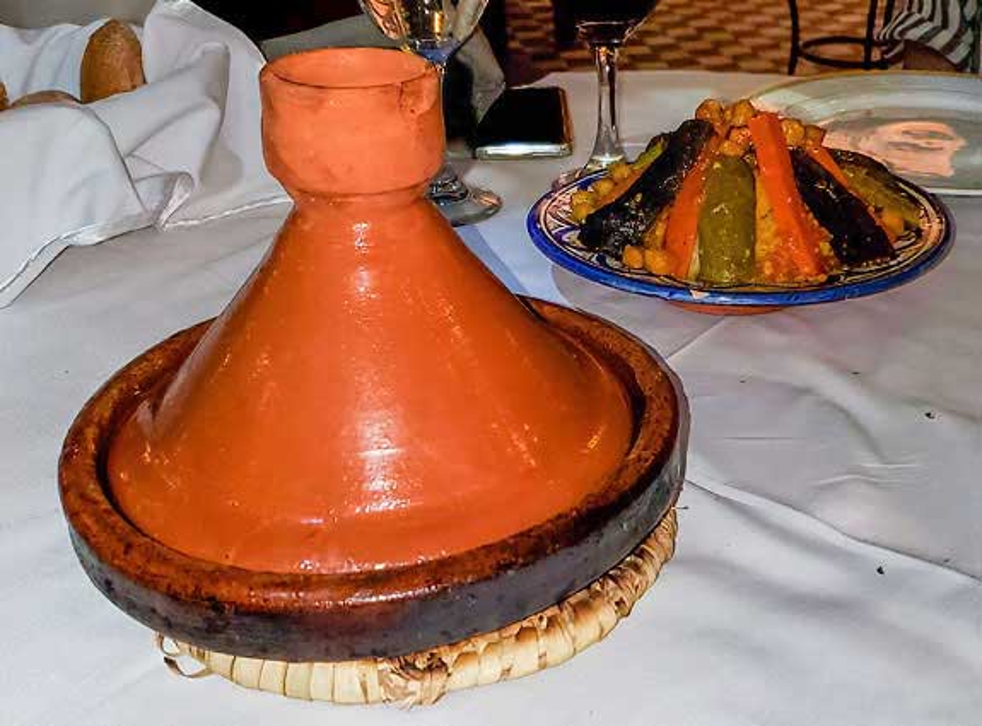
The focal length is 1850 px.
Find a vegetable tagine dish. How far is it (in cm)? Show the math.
Position in the image: (745, 202)
Edges: (571, 202), (919, 205)
Size in the image = √((919 − 571)² + (205 − 202)²) = 348 px
True size ≈ 21.9 cm
Depth = focal length × true size ÷ size in the image = 1850 × 21.9 ÷ 348 = 116.4 cm
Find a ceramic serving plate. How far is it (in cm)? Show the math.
Position in the image: (735, 299)
Edges: (533, 241), (929, 269)
Size in the image = √((929 − 533)² + (269 − 241)²) = 397 px
True size ≈ 24.7 cm
Depth = focal length × true size ÷ size in the image = 1850 × 24.7 ÷ 397 = 115.1 cm
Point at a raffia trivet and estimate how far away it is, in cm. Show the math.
Position in the image: (455, 658)
Edges: (178, 673), (670, 556)
Size in the image = √((670 − 178)² + (673 − 556)²) = 506 px
True size ≈ 23.2 cm
Depth = focal length × true size ÷ size in the image = 1850 × 23.2 ÷ 506 = 84.8 cm
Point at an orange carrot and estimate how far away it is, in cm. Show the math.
Position in the image: (784, 193)
Edges: (759, 113), (812, 275)
Size in the image = √((812 − 759)² + (275 − 113)²) = 170 px
True size ≈ 10.6 cm
Depth = focal length × true size ÷ size in the image = 1850 × 10.6 ÷ 170 = 115.4 cm
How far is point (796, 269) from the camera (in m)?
1.145
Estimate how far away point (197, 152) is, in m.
1.375
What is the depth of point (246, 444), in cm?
82.9
